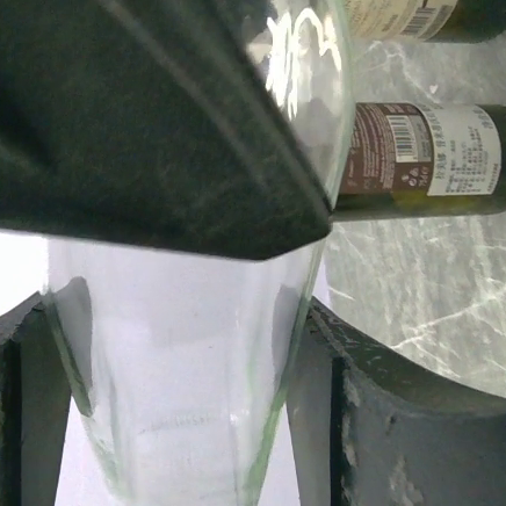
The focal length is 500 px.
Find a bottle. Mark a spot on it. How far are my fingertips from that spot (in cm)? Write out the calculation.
Where the fingertips would meet: pixel (185, 289), depth ≈ 14.9 cm
Bottle: pixel (445, 160), depth ≈ 29.0 cm
Forward = object depth − fingertip depth = 29.0 − 14.9 = 14.1 cm
Right of the fingertips ≈ 14.5 cm
Down from the fingertips ≈ -5.8 cm
Distance = √(forward² + right² + down²) = √(14.1² + 14.5² + (-5.8)²) = 21.0 cm
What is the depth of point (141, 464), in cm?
12.7
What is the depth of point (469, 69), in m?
0.372
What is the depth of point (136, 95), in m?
0.051
